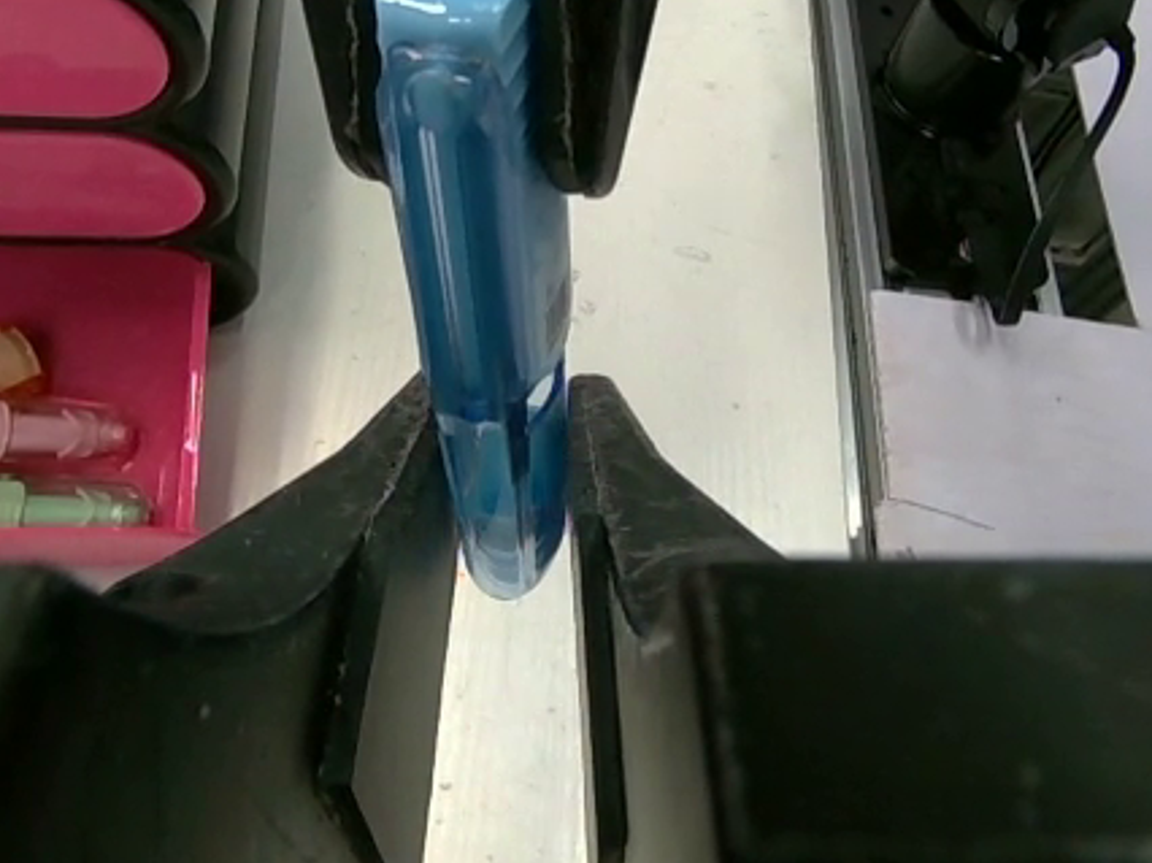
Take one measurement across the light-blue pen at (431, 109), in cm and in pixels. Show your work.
True span ~ 1.2 cm
Edges: (379, 114), (527, 101)
Span in pixels = sqrt((527 - 379)**2 + (114 - 101)**2) = 149 px
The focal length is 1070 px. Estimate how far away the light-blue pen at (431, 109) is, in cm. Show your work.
Distance = focal length * true span / span in pixels = 1070 * 1.2 / 149 = 8.6 cm
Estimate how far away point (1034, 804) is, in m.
0.03
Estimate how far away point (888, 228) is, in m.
0.45
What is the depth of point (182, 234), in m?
0.33
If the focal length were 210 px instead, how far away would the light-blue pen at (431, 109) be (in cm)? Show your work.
Distance = focal length * true span / span in pixels = 210 * 1.2 / 149 = 1.7 cm
